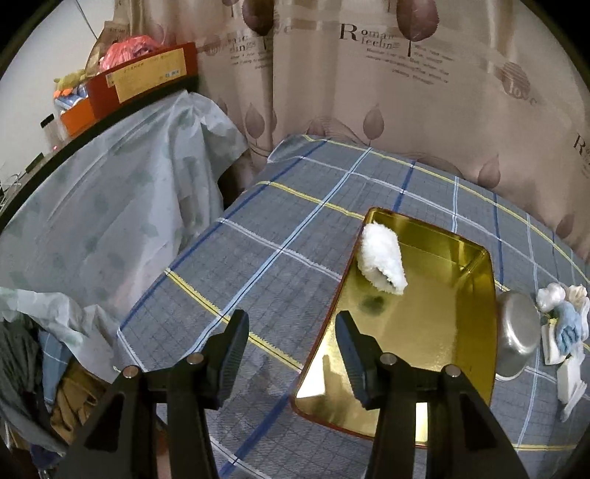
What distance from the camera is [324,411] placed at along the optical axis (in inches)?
6.40

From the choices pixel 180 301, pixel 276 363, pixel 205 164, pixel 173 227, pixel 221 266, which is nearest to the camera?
pixel 276 363

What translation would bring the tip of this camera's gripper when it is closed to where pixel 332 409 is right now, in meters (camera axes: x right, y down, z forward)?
(0.036, 0.102, 0.033)

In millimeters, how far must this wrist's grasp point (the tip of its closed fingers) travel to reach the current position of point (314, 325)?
97

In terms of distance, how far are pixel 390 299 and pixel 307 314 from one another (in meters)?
0.093

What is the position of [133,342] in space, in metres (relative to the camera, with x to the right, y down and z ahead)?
(-0.184, 0.103, 0.202)

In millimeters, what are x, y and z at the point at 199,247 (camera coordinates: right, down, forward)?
(-124, -9, 288)

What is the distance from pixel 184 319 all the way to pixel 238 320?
0.156 m

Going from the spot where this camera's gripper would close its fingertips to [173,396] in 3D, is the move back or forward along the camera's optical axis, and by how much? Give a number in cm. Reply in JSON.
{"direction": "back", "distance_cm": 7.6}

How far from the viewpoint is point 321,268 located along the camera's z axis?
0.261 meters

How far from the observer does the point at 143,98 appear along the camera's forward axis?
402 millimetres

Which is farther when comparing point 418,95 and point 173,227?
point 173,227

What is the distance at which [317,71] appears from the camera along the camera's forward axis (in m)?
0.363

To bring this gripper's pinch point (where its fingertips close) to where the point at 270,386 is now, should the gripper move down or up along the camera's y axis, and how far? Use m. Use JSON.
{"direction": "down", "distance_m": 0.085}

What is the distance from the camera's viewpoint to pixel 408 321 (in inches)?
8.29

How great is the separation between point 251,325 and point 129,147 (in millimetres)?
569

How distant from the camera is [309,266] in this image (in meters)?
0.262

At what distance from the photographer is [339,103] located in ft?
1.391

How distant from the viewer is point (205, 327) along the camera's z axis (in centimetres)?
21.7

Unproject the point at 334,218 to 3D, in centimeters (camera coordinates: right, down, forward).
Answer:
(6.1, -5.0, 31.3)

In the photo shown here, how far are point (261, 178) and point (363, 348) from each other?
376mm

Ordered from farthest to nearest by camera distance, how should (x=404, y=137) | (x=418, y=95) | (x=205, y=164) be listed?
1. (x=205, y=164)
2. (x=404, y=137)
3. (x=418, y=95)

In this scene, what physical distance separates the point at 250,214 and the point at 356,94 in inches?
13.94

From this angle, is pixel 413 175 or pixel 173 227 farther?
pixel 173 227

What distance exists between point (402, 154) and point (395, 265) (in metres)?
0.360

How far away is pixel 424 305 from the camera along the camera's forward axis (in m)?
0.220

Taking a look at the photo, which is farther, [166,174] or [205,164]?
[205,164]
